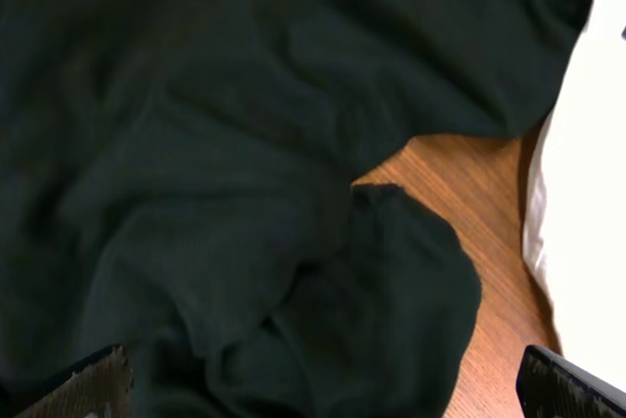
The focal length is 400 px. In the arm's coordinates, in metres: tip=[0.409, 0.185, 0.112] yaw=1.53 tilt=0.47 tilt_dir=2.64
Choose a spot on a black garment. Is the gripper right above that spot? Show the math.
Black garment: at (161, 129)
Where the gripper would land: (285, 295)
Gap right in the picture ≈ -0.051 m
Gap up in the picture ≈ 0.068 m
Picture right, in the arm's axes = (cos(yaw), sin(yaw)) = (cos(1.53), sin(1.53)) = (0.041, 0.999)
Picture up, in the arm's axes = (-sin(yaw), cos(yaw)) = (-0.999, 0.041)
Move = gap right * picture right + gap up * picture up = -0.051 * (0.041, 0.999) + 0.068 * (-0.999, 0.041) = (-0.070, -0.048) m
Goal = tip + move = (0.409, 0.185) + (-0.070, -0.048) = (0.339, 0.137) m
Length of the move = sqrt((-0.070)^2 + (-0.048)^2) = 0.085 m
Lined up (within 0.02 m)? 0.085 >= 0.02, so no
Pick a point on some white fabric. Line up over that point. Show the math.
White fabric: at (621, 249)
Where the gripper would land: (285, 295)
Gap right in the picture ≈ 0.216 m
Gap up in the picture ≈ 0.014 m
Picture right, in the arm's axes = (cos(yaw), sin(yaw)) = (cos(1.53), sin(1.53)) = (0.041, 0.999)
Picture up, in the arm's axes = (-sin(yaw), cos(yaw)) = (-0.999, 0.041)
Move = gap right * picture right + gap up * picture up = 0.216 * (0.041, 0.999) + 0.014 * (-0.999, 0.041) = (-0.005, 0.216) m
Goal = tip + move = (0.409, 0.185) + (-0.005, 0.216) = (0.404, 0.401) m
Length of the move = sqrt((-0.005)^2 + 0.216^2) = 0.216 m
Already lined up (within 0.02 m)? 0.216 >= 0.02, so no
